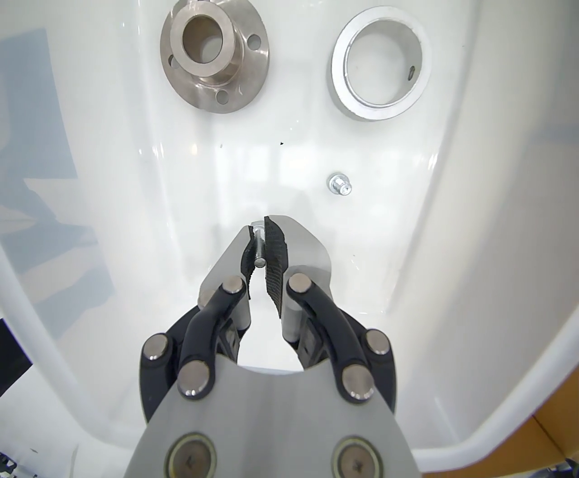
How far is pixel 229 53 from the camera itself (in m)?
0.094

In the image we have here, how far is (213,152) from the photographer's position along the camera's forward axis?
0.135m

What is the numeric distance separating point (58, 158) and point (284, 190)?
0.155 meters

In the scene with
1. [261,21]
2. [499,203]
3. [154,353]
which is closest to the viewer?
[154,353]

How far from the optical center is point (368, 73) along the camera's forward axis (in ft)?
0.362

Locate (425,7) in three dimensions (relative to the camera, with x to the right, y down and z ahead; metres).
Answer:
(0.075, -0.114, 0.098)

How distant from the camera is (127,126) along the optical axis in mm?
132

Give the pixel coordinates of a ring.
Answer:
[378, 112]

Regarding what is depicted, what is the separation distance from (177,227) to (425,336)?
23.0 cm

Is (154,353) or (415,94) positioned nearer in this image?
(154,353)

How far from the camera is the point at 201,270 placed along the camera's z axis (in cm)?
17.5

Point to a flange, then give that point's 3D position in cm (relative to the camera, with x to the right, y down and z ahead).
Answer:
(225, 90), at (-2.8, -7.5, 11.4)

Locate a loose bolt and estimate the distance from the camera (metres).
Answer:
(339, 186), 0.138 metres

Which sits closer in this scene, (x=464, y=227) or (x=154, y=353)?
(x=154, y=353)

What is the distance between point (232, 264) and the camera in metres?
0.101

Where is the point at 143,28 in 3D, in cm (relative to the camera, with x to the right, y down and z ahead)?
(-7.4, -11.1, 11.0)

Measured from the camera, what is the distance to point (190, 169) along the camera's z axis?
0.141 m

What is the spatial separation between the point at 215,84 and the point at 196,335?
116 millimetres

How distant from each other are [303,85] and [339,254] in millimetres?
111

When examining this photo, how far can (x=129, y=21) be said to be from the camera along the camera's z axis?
109mm
